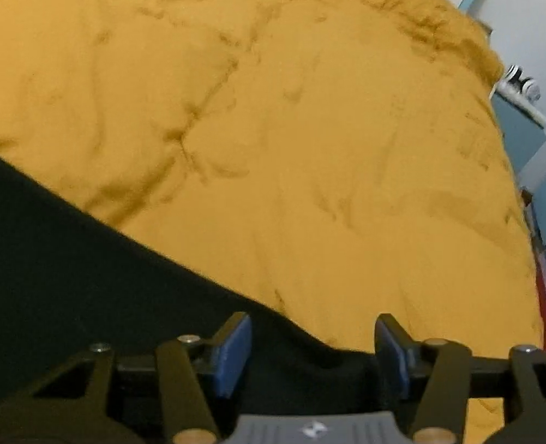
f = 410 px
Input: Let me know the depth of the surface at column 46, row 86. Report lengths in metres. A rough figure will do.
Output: approximately 0.26 m
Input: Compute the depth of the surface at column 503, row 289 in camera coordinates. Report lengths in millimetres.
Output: approximately 293 mm
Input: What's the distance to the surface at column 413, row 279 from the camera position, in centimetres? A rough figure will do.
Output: approximately 26 cm
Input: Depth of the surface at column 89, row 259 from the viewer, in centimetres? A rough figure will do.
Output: approximately 18 cm
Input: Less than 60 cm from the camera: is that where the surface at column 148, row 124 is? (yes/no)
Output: yes
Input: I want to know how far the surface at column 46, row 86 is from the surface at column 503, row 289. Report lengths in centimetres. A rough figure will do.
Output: approximately 39 cm
